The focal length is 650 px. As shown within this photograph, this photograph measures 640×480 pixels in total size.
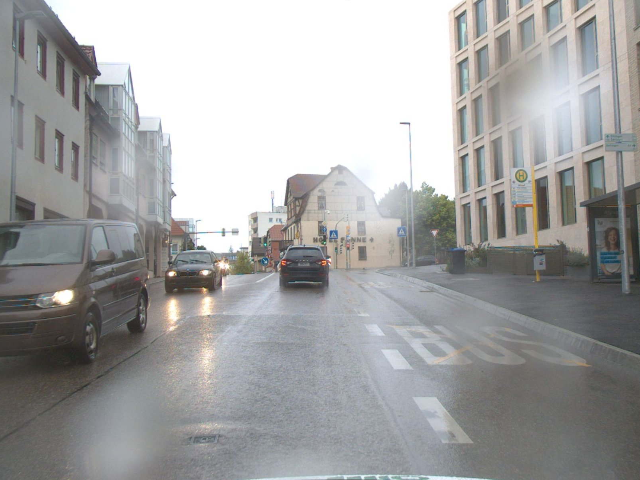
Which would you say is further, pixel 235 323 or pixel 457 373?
pixel 235 323

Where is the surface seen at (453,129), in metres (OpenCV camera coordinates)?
(11.11, -8.78, 53.43)

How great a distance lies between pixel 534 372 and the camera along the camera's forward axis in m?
7.62

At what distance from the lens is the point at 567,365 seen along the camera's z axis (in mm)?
8179

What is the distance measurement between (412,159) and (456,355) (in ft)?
146

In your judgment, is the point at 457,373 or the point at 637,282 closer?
the point at 457,373

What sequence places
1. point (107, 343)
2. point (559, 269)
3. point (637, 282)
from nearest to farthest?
point (107, 343), point (637, 282), point (559, 269)

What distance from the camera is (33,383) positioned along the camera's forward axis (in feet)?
27.4

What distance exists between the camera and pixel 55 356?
27.9 feet

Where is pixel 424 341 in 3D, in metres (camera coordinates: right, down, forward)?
(1.64, 1.51, 10.07)

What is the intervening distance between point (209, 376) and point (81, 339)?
7.59 ft

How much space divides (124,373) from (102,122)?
2285cm

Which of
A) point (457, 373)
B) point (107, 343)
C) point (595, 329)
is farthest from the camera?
point (595, 329)

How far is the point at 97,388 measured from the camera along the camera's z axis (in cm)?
701

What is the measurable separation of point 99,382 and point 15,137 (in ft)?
45.6

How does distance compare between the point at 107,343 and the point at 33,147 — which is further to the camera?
the point at 33,147

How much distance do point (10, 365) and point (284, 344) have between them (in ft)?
11.9

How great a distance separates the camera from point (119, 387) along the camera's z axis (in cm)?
713

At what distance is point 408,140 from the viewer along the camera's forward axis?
5207 centimetres

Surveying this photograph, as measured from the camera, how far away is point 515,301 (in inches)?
595

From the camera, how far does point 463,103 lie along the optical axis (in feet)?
170

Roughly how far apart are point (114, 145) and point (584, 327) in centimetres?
2535

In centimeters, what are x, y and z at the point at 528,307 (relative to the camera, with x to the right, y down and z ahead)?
(445, 137, 1362)
